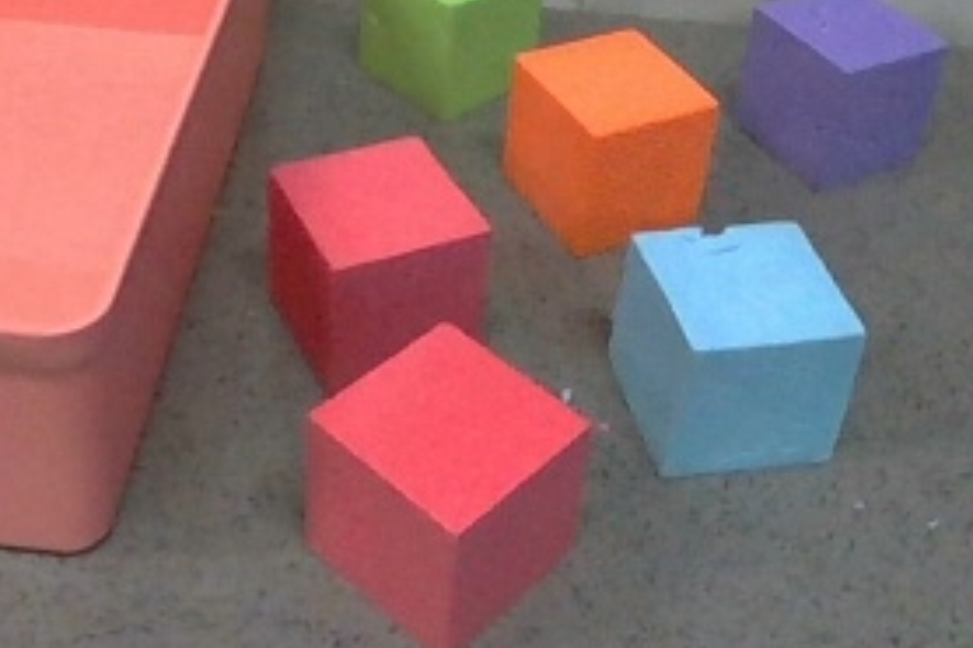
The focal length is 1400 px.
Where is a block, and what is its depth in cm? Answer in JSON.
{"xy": [449, 460], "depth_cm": 39.0}
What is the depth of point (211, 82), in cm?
50.6
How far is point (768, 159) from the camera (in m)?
0.63
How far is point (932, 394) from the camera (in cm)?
50.6
